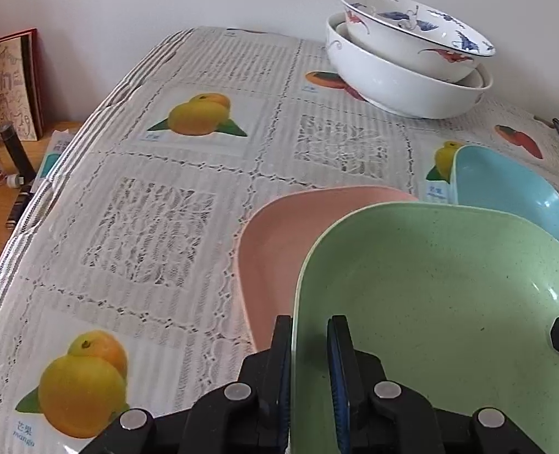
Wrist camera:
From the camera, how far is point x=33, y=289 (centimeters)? Roughly 17.6cm.
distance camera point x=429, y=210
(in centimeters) Roughly 14.1cm.
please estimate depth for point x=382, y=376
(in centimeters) Roughly 8.2cm.
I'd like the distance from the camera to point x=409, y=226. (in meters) Roughly 0.143m.
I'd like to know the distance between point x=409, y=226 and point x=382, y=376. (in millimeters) Roughly 79mm.
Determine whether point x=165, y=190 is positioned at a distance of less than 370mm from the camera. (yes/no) Yes.
